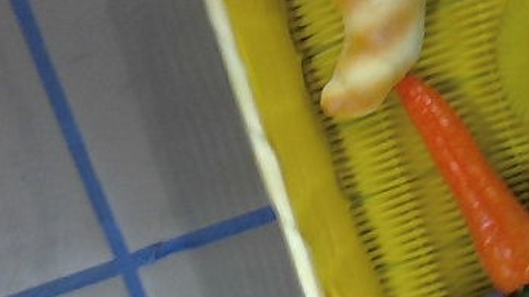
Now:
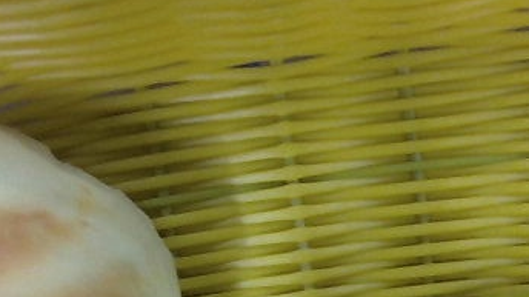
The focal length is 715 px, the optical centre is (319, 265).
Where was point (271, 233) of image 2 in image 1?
out of view
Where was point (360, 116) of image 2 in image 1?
out of view
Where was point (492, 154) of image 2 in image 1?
out of view
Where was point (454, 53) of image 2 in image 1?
out of view
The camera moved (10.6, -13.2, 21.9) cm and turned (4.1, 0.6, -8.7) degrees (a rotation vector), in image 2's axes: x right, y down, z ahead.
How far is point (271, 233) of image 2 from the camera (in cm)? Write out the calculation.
Match in image 1: out of view, so can't triangulate
Depth ≈ 19.4 cm
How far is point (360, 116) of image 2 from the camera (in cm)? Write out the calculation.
Match in image 1: out of view, so can't triangulate
Depth ≈ 19.1 cm
